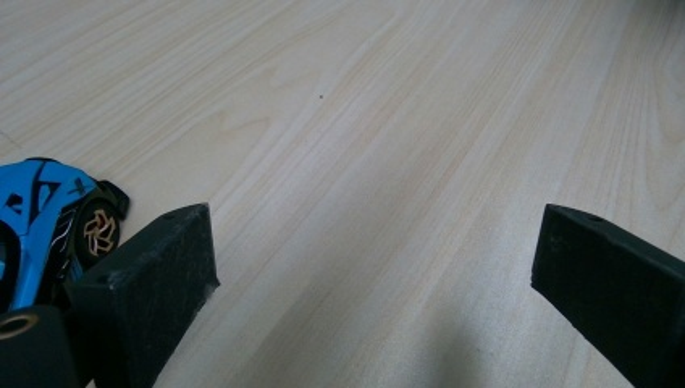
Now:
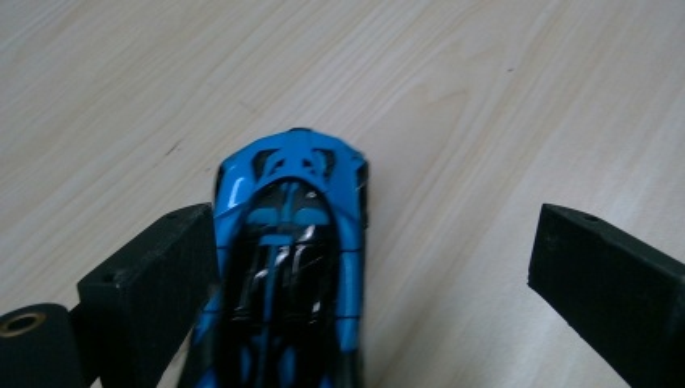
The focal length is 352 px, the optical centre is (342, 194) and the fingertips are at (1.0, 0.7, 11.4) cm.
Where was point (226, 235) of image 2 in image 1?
out of view
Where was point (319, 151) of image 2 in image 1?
[46, 184]
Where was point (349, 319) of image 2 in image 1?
out of view
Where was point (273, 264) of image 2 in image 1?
out of view
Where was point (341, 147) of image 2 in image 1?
[73, 179]
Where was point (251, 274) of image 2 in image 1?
out of view
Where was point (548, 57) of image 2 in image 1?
[363, 84]
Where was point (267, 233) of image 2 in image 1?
out of view
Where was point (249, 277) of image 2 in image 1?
out of view
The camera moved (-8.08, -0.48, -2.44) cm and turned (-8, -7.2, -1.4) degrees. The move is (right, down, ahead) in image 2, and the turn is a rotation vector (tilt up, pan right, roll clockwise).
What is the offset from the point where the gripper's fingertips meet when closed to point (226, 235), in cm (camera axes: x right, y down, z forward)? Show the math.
Same point in image 1: out of view, so can't triangulate
Depth by eye ≈ 14.3 cm
Right of the camera = (x - centre x) × depth / focal length = (226 - 342) × 14.3 / 352 = -4.7 cm
Down from the camera = (y - centre y) × depth / focal length = (235 - 194) × 14.3 / 352 = 1.7 cm
Offset = (right, down, depth) - fingertips = (-4.7, 1.7, 14.3) - (1.0, 0.7, 11.4) = (-5.7, 1.0, 2.9) cm
Between the fingers? no
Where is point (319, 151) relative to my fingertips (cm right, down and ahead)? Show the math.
Same point in image 1: (46, 184)
Lens distortion: small
Corrected for the turn = (46, 184) rotated by (8, 7.2, 1.4) degrees = (112, 131)
Disparity in x = 112 - 319 = -207 px
Pixels from centre = 112 - 342 = -230 px
Depth = (focal length × move right - pixels from centre × move ahead) / disparity = (352 × (-8.08) - (-230) × (-2.44)) / (-207) = (-2844.16 - 561.2) / (-207) = -3405.36 / (-207) = 16.5 cm
Right of the camera = (x - centre x) × depth / focal length = (319 - 342) × 16.5 / 352 = -1.1 cm
Down from the camera = (y - centre y) × depth / focal length = (151 - 194) × 16.5 / 352 = -2.0 cm
Offset = (right, down, depth) - fingertips = (-1.1, -2.0, 16.5) - (1.0, 0.7, 11.4) = (-2.1, -2.7, 5.1) cm
Between the fingers? no
